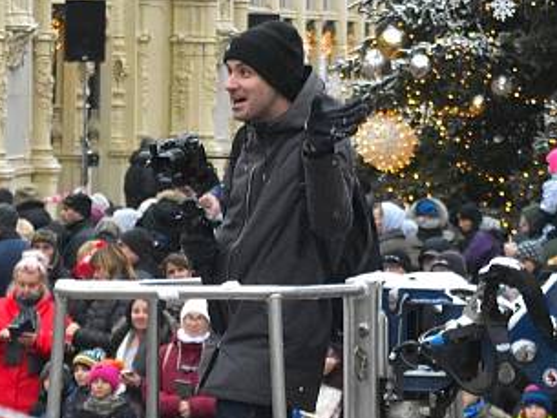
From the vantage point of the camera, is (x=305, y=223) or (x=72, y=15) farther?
(x=72, y=15)

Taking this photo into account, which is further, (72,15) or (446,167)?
(72,15)

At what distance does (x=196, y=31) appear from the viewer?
42.7 meters

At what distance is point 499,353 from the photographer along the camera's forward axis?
27.4ft

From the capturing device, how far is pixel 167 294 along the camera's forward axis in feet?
24.9

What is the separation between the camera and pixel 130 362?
16.3 m

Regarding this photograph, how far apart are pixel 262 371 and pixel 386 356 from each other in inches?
15.1

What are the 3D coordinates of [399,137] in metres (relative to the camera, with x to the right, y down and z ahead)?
(0.96, -0.56, 22.27)

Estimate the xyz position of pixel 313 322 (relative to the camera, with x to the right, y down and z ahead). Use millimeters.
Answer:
(97, 316, 7813)

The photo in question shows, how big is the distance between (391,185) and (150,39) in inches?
787

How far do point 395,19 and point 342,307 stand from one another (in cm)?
1482

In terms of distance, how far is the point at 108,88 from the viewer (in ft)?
138

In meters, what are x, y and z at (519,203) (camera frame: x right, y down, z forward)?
(1.93, -0.04, 22.46)

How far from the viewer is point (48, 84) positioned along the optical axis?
36916 millimetres

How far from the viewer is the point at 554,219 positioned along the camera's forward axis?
18.5 meters

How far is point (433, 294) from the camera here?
8427 mm

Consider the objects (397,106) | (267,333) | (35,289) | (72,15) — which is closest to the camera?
(267,333)

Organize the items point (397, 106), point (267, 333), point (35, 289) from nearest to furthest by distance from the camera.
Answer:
point (267, 333), point (35, 289), point (397, 106)

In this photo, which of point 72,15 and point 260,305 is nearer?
point 260,305

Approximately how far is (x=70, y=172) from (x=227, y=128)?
752cm

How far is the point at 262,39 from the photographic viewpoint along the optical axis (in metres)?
7.83

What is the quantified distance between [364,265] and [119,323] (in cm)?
899

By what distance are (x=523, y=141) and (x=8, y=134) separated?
43.7ft
